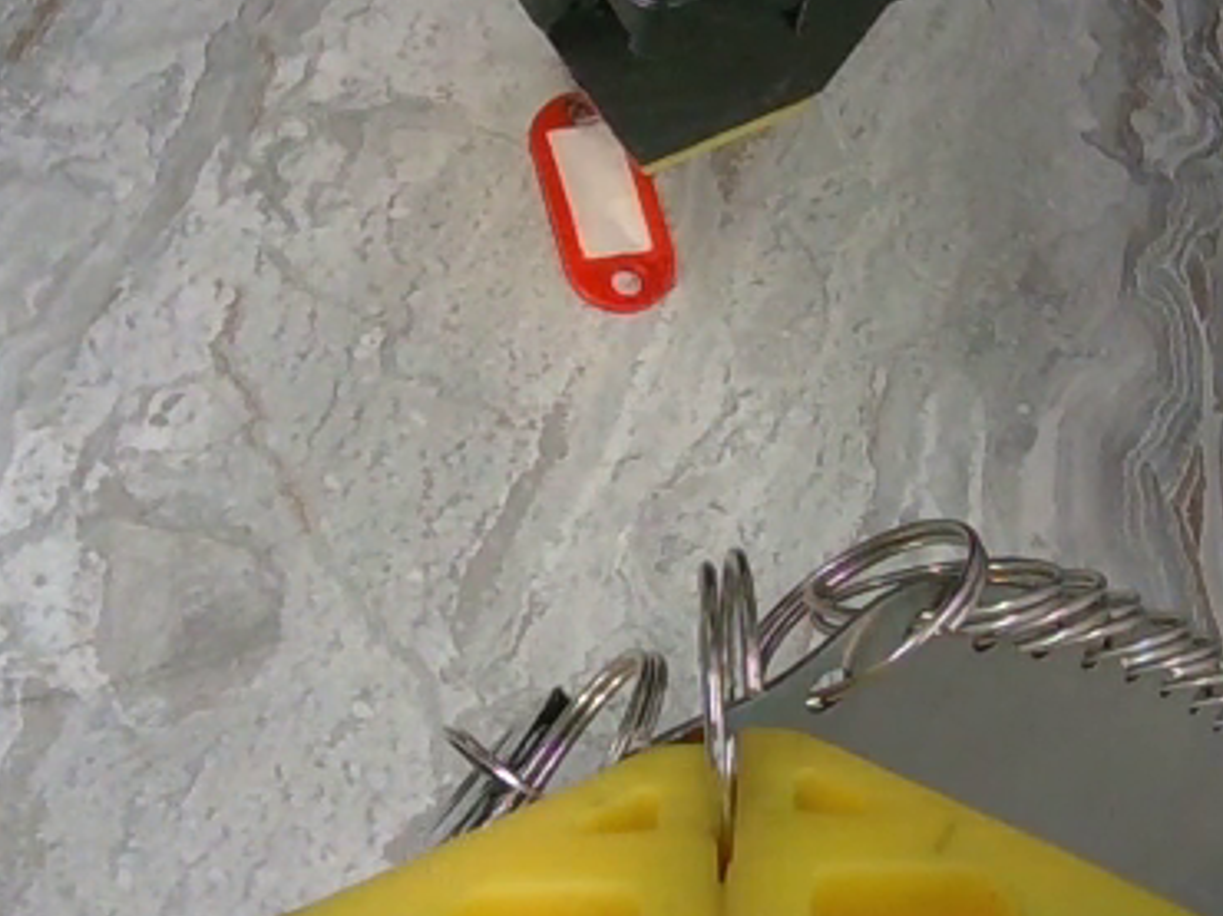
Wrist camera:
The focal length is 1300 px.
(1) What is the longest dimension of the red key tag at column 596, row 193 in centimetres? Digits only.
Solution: 4.5
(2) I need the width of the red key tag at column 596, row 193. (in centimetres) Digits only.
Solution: 2.1
